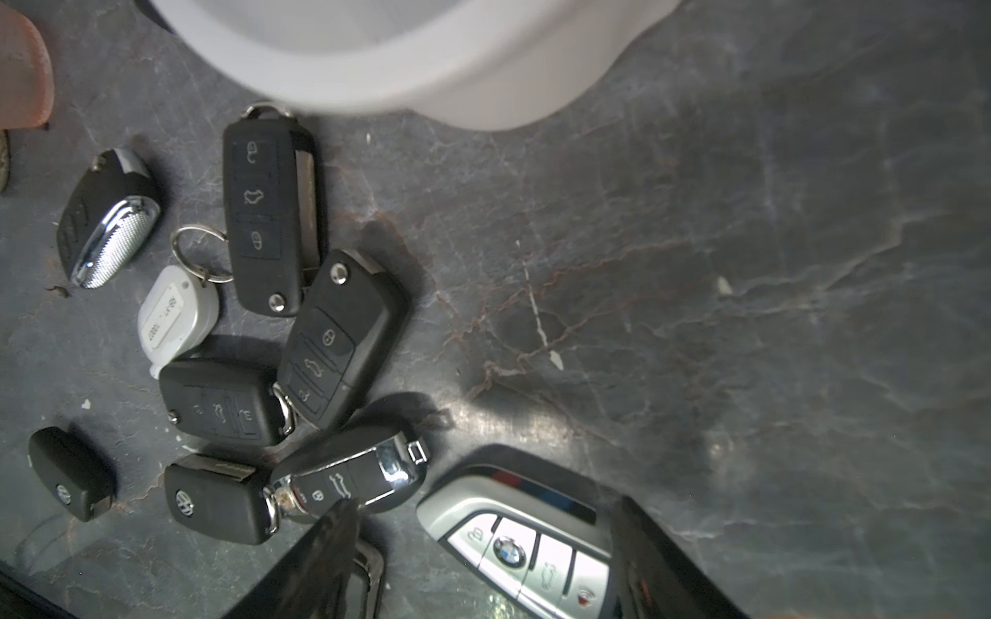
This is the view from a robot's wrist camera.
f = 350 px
The car key at pixel column 270, row 181 lies roughly twelve centimetres from the fingertips.
